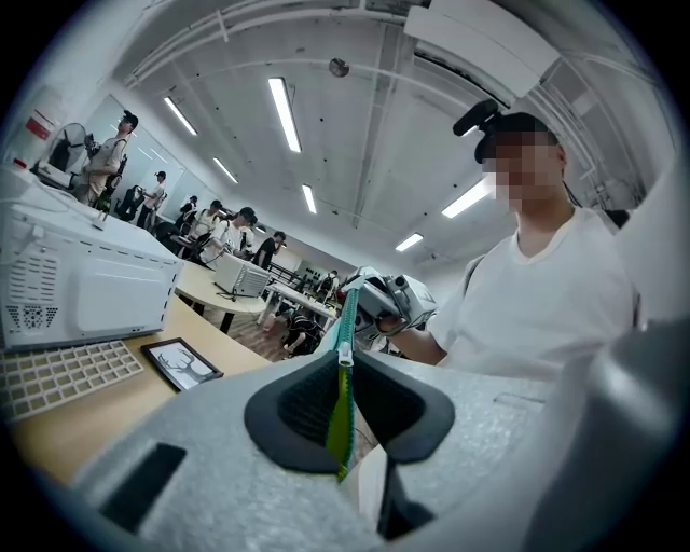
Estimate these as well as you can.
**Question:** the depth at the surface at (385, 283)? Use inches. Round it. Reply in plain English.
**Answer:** The distance from the camera to the surface at (385, 283) is 12 in.

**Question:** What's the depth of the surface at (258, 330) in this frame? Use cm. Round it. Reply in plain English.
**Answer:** The camera is separated from the surface at (258, 330) by 254 cm.

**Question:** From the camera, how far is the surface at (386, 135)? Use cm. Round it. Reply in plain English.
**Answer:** The camera sees the surface at (386, 135) at a depth of 204 cm.

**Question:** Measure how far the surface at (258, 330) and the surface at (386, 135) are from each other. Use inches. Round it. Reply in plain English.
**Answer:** Measured in 3D, the distance from the surface at (258, 330) to the surface at (386, 135) is 151 in.

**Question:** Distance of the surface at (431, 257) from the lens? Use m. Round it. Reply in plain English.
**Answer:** The z-distance from the camera to the surface at (431, 257) is 4.75 m.

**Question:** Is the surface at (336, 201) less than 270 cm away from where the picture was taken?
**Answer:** No

